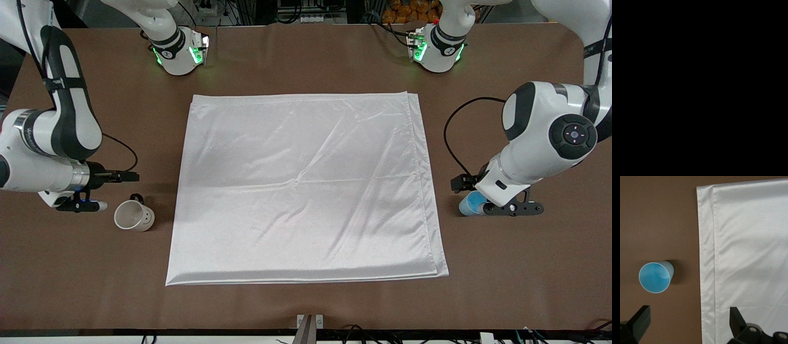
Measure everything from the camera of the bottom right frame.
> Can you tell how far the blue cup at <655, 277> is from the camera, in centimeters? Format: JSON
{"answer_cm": 39}
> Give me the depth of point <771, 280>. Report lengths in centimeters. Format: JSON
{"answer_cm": 40}
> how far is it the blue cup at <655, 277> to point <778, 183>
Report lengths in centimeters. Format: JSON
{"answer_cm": 41}
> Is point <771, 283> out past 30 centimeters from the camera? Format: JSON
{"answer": true}
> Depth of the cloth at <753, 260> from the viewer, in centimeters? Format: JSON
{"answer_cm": 39}
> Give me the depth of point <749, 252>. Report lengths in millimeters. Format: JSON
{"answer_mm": 384}
